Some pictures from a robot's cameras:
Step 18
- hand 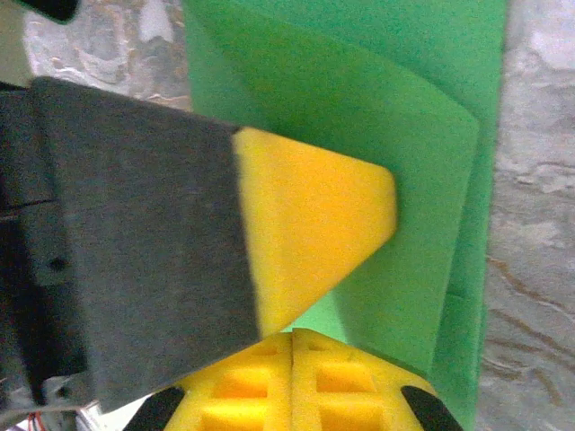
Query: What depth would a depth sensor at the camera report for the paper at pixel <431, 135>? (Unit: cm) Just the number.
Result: 7.7
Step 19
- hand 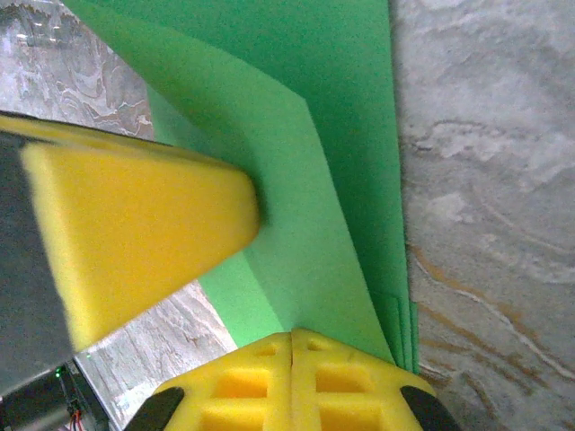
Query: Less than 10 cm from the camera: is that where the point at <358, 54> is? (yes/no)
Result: Yes
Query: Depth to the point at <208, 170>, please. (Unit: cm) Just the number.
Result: 6.8
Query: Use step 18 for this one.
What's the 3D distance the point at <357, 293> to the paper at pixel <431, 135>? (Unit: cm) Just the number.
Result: 4.8
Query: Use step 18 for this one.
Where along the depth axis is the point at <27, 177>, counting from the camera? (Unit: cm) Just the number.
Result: 6.2
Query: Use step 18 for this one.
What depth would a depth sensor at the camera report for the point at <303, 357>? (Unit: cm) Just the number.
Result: 7.5
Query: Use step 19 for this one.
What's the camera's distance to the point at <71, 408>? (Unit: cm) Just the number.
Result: 38.3
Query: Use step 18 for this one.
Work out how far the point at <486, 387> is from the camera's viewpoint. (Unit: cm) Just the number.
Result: 8.3
